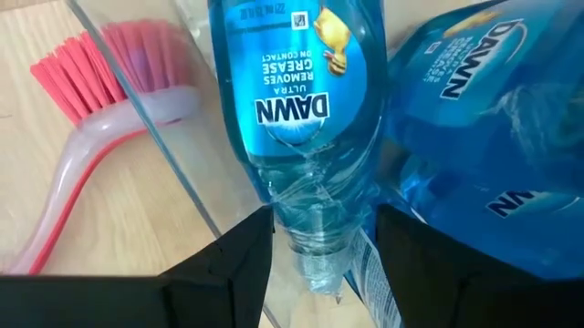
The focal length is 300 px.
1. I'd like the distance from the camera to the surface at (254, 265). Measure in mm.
It's about 76 mm away.
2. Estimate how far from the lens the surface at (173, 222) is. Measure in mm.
It's roughly 184 mm from the lens.
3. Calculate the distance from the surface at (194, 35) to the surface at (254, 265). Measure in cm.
The distance is about 12.6 cm.
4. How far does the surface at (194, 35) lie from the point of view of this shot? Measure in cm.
The surface at (194, 35) sits about 15.1 cm away.
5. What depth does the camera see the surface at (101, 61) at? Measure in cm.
Depth: 12.5 cm.
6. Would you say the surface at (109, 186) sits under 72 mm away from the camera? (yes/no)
No.
